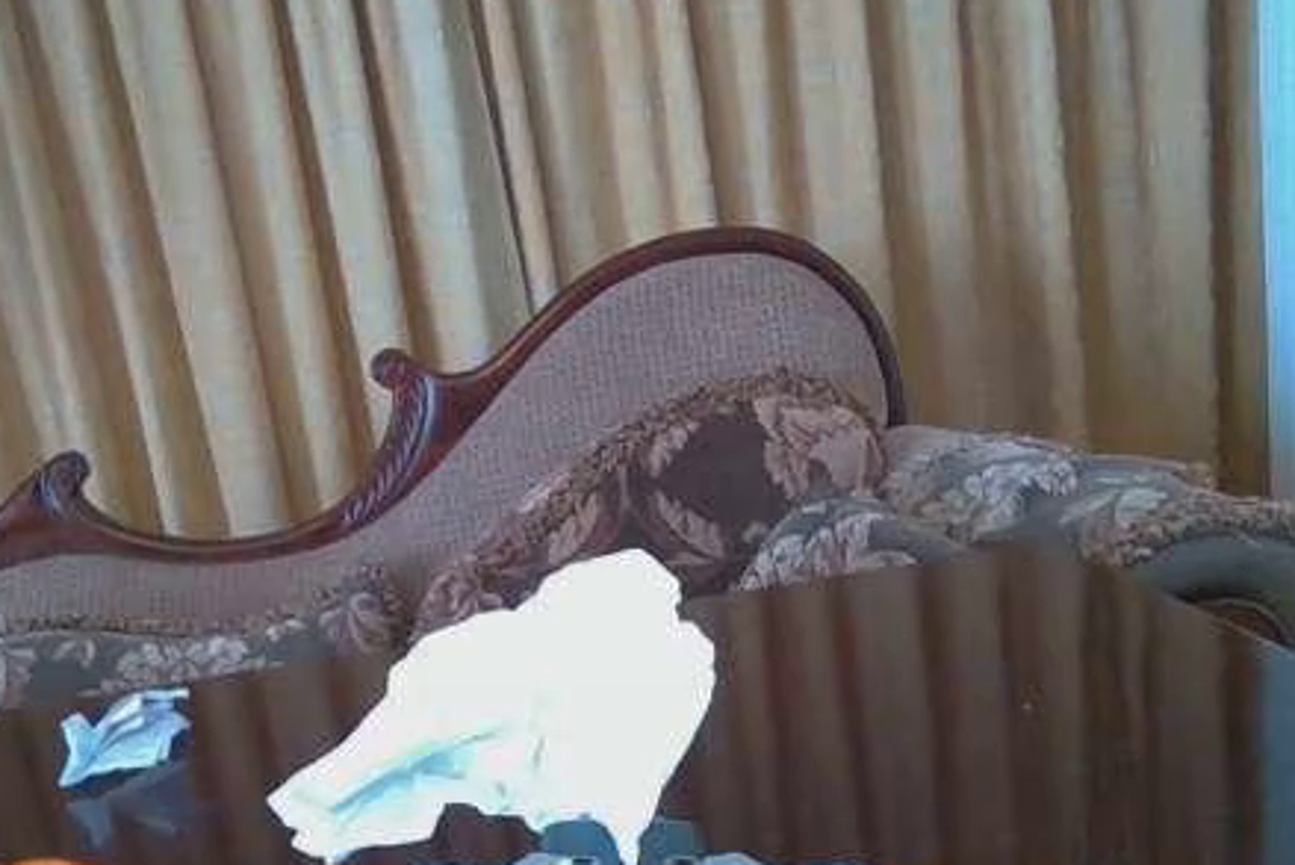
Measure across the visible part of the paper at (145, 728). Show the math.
Real size: about 6.1 cm
Opposite edges: (69, 747), (187, 718)
Apparent size = sqrt((187 - 69)^2 + (747 - 718)^2) = 122 px
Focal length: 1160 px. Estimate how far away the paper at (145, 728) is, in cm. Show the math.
Distance from the camera = focal length * real size / apparent size = 1160 * 6.1 / 122 = 58.0 cm
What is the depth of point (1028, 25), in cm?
228.2
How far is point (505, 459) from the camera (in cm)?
184.9
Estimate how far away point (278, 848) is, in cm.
47.1
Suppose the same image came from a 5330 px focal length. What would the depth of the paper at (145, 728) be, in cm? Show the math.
Distance from the camera = focal length * real size / apparent size = 5330 * 6.1 / 122 = 266.5 cm
